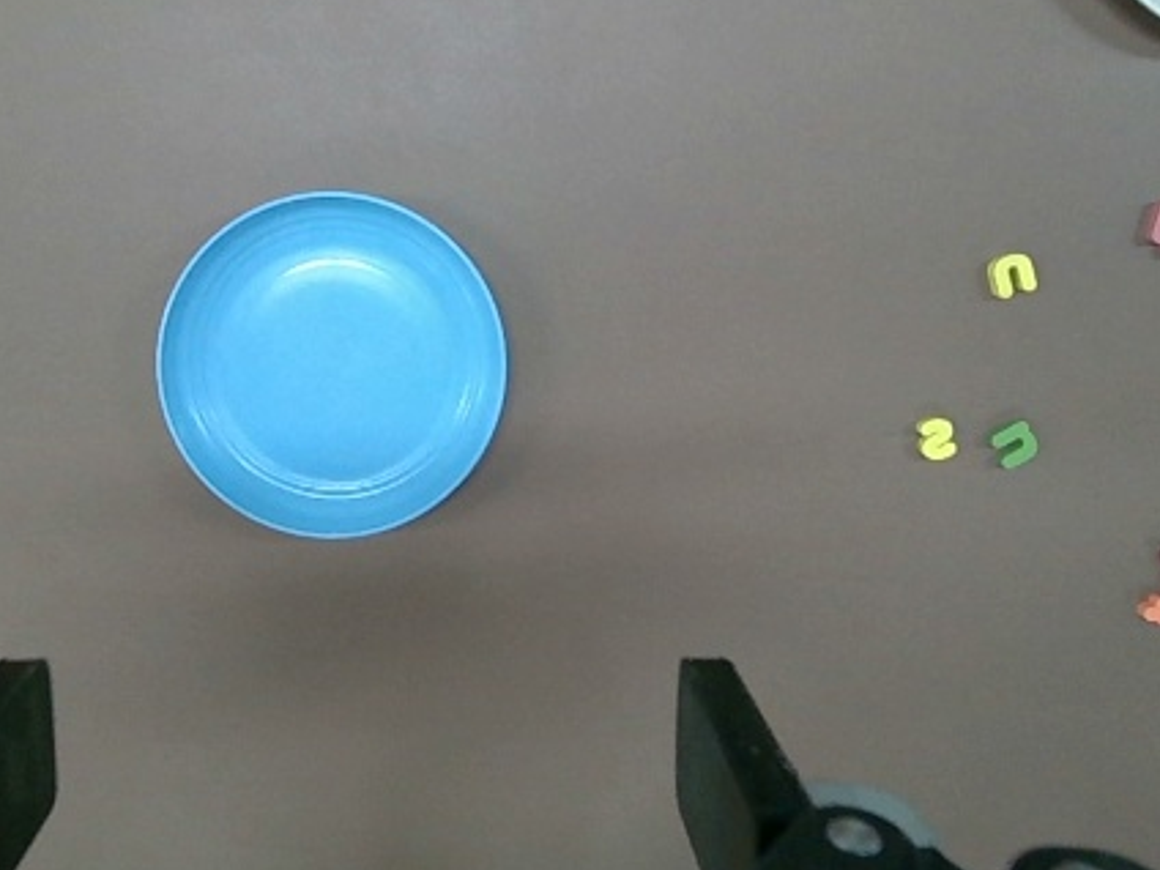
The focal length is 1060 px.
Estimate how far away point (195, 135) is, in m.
0.613
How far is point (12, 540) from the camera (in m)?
0.631
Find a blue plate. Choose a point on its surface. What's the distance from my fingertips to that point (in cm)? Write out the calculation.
Where the fingertips would meet: pixel (368, 680), depth ≈ 16.4 cm
Blue plate: pixel (332, 343), depth ≈ 61.7 cm
Ahead = object depth − fingertip depth = 61.7 − 16.4 = 45.3 cm
Right of the fingertips ≈ -4.9 cm
Down from the fingertips ≈ -2.5 cm
Straight-line distance = √(ahead² + right² + down²) = √(45.3² + (-4.9)² + (-2.5)²) = 45.6 cm
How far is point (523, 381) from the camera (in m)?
0.624
